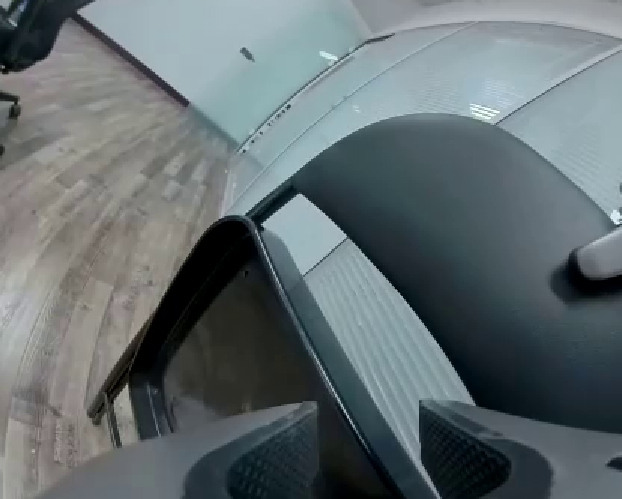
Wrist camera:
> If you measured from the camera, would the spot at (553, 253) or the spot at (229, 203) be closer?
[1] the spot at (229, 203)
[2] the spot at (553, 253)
[2]
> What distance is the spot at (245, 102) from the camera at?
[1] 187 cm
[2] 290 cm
[2]
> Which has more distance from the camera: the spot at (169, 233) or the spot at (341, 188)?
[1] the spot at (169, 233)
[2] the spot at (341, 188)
[1]
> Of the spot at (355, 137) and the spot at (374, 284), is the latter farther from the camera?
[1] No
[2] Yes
[2]
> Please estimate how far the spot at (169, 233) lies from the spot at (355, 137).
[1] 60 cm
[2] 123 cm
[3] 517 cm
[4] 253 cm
[2]
